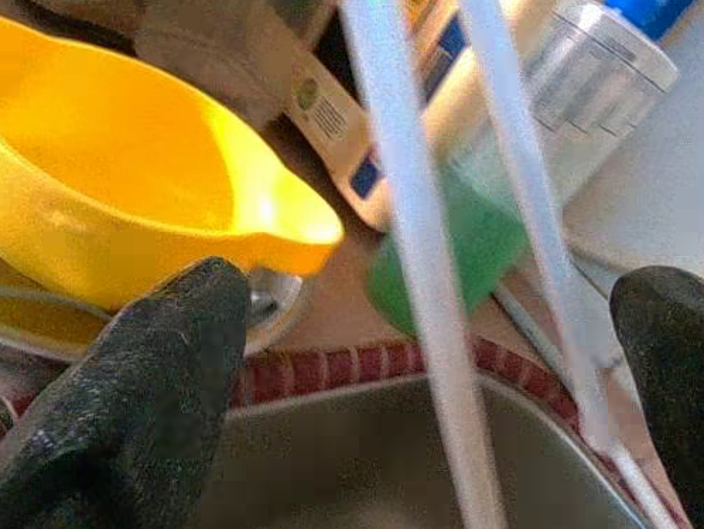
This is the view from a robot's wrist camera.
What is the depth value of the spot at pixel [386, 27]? approximately 8.6 cm
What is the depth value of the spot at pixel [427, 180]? approximately 8.9 cm
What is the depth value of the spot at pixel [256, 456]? approximately 24.2 cm
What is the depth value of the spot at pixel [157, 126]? approximately 23.1 cm
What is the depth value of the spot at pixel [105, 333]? approximately 7.2 cm
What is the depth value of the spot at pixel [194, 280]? approximately 8.9 cm
